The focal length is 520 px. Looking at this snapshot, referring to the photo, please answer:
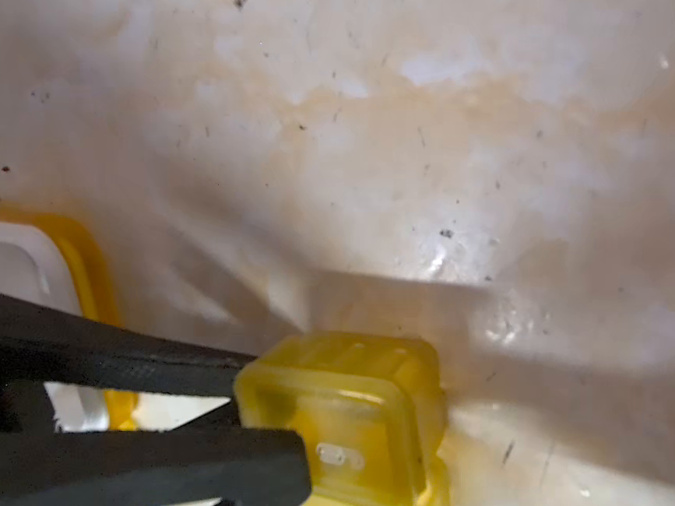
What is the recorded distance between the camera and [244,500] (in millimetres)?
108

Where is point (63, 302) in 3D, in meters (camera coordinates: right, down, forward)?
(-0.079, 0.014, 0.163)

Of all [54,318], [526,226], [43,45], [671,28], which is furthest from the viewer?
[43,45]

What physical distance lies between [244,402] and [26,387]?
53 millimetres

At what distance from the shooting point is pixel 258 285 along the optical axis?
14.1 centimetres

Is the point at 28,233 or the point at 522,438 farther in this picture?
the point at 28,233

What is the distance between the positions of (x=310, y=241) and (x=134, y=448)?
5.5 centimetres

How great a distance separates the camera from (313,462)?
0.377ft

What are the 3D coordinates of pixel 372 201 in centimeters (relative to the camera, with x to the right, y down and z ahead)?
(0.8, -1.0, 11.5)

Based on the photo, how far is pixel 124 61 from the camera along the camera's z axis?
142 millimetres

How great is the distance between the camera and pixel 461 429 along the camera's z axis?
0.12 meters

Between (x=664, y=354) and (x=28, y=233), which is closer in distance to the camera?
(x=664, y=354)

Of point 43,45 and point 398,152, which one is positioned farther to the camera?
point 43,45

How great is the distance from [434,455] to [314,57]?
83 mm

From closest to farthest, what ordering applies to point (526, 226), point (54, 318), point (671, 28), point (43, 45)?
1. point (671, 28)
2. point (526, 226)
3. point (54, 318)
4. point (43, 45)

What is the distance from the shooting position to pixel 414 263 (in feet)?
0.37

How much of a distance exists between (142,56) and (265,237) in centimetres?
5.2

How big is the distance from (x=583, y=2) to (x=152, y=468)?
0.11m

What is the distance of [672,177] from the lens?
83mm

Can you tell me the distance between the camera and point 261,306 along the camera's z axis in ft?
0.47

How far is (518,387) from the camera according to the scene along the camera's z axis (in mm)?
109

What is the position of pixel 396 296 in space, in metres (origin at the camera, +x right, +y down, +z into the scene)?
(0.014, 0.010, 0.119)

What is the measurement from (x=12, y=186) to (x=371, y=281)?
13.1 centimetres
